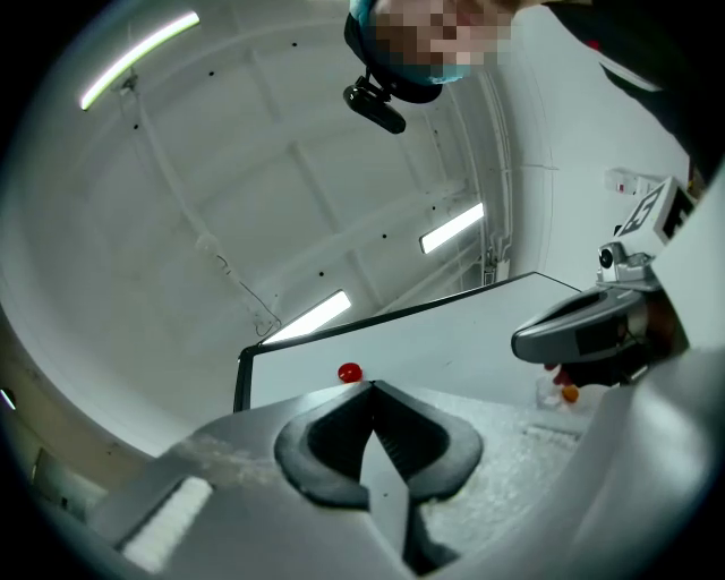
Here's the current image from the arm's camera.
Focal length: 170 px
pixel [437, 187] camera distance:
252.4 centimetres
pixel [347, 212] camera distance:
211.8 centimetres
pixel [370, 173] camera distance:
206.3 centimetres
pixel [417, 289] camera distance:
285.4 centimetres
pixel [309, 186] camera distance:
182.4 centimetres
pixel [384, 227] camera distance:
237.4 centimetres
